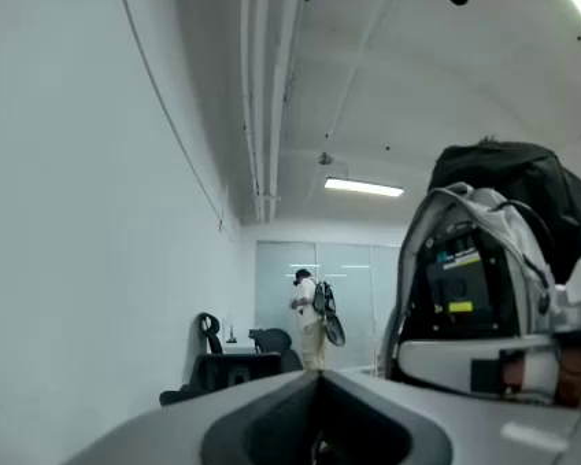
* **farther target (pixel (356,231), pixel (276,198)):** pixel (356,231)
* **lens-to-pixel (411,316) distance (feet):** 1.4
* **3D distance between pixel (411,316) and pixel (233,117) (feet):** 9.1
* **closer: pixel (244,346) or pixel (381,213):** pixel (244,346)
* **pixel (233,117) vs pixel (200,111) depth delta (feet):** 3.2
